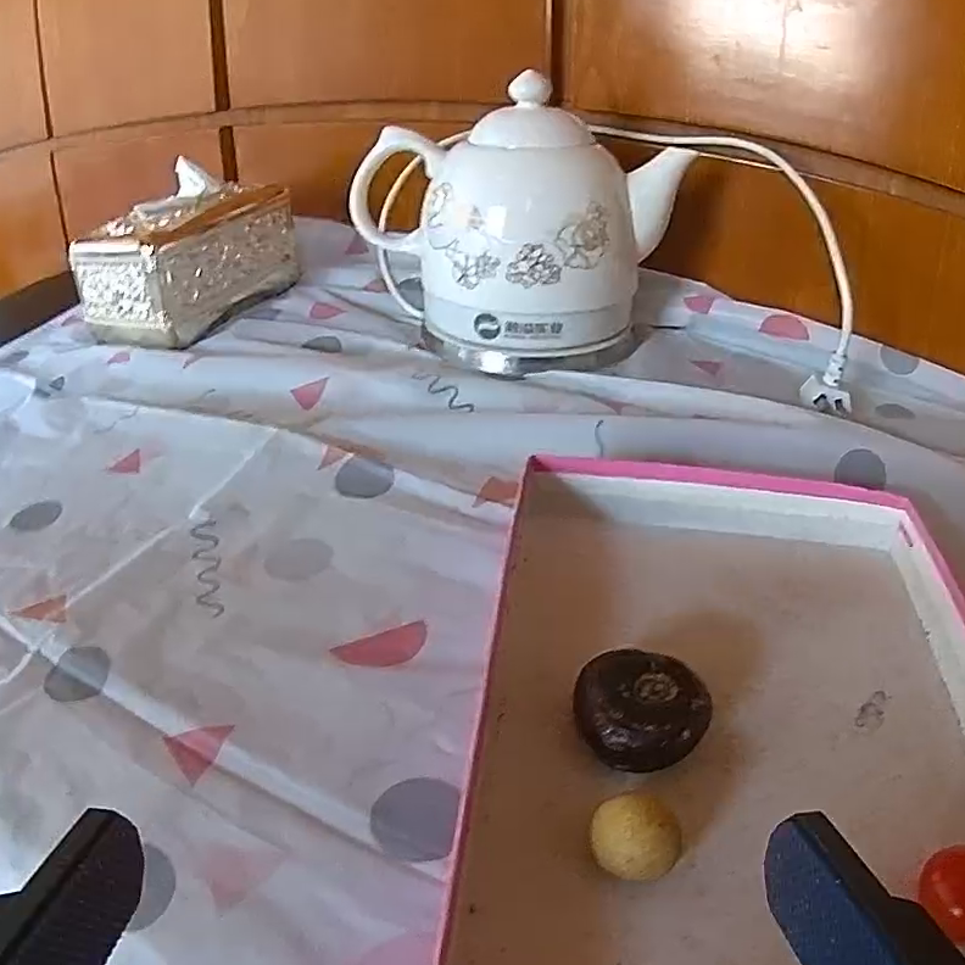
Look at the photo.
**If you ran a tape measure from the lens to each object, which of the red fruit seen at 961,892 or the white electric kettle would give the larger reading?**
The white electric kettle.

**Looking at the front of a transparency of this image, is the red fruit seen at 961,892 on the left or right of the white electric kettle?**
Right.

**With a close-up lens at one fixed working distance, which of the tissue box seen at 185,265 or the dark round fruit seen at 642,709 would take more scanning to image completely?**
The tissue box.

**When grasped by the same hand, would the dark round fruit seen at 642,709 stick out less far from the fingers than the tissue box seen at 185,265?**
Yes.

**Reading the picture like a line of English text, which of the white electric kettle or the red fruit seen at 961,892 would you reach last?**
The red fruit.

